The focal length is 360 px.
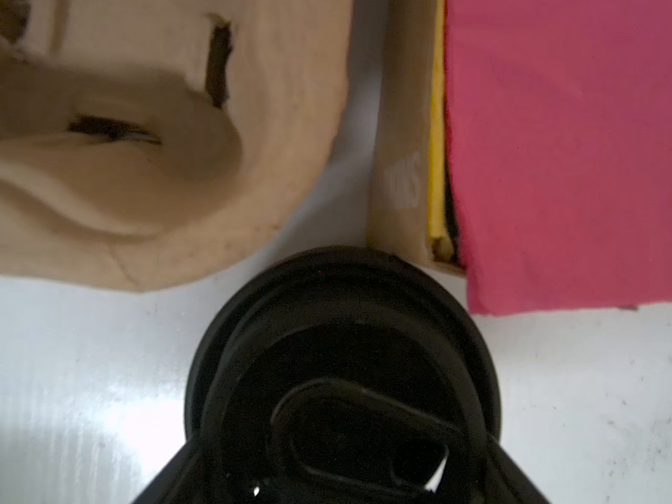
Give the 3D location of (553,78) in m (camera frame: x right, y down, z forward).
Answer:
(0.052, -0.039, 0.083)

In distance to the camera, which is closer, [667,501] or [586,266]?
[586,266]

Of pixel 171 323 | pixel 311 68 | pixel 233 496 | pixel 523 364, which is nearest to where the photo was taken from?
pixel 311 68

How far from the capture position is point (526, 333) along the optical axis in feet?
0.48

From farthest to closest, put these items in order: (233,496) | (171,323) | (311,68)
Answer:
(171,323)
(233,496)
(311,68)

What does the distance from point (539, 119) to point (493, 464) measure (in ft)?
0.25

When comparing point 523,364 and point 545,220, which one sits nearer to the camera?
point 545,220

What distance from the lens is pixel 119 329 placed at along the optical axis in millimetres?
123

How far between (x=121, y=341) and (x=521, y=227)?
128 mm

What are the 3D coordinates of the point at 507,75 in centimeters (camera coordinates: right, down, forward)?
(4.0, -3.8, 8.1)

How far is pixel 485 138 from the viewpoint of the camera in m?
0.08

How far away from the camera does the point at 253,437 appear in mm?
84

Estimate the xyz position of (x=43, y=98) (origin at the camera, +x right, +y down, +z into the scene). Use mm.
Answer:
(-74, -36, 90)

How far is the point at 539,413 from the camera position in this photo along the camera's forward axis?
149mm

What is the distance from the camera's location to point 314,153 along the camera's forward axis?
0.06 metres

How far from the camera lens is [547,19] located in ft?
0.27

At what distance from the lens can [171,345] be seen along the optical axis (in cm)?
12.6

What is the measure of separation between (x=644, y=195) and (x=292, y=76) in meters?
0.09

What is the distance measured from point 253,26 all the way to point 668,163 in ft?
0.35

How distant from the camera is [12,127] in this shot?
85 millimetres

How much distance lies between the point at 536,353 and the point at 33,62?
18.9cm

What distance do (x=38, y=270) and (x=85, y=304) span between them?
0.08 metres
